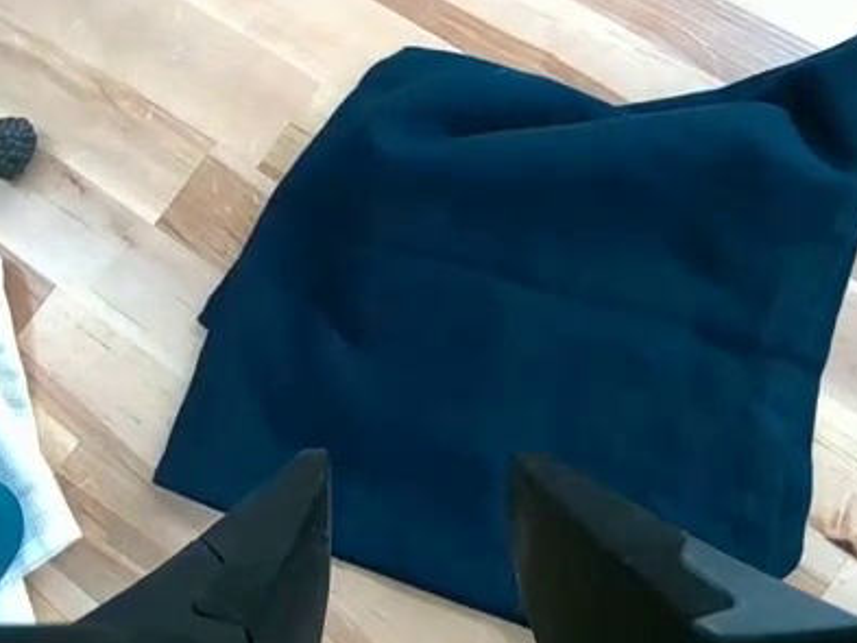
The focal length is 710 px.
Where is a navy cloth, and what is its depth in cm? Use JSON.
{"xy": [565, 312], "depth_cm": 25.8}
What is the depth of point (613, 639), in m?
0.07
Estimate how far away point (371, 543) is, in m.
0.26
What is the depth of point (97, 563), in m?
0.27
